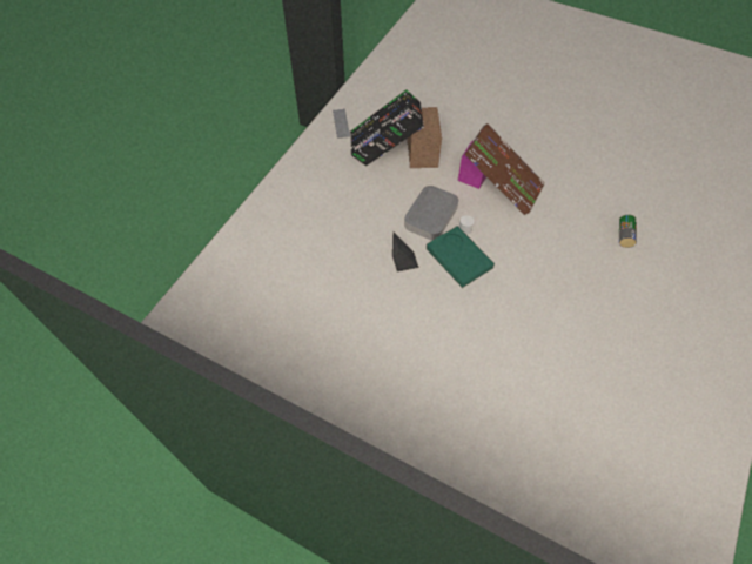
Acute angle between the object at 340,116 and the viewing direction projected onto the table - 9 degrees
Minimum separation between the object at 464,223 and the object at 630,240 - 11 inches
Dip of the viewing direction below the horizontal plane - 57 degrees
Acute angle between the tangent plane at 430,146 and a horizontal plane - 90 degrees
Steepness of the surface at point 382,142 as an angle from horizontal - 89 degrees
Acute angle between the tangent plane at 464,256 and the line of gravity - 90 degrees
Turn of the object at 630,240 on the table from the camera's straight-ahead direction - 13 degrees
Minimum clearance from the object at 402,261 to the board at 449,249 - 1 inch
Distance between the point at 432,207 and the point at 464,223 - 3 inches
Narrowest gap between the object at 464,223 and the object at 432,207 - 1 inch
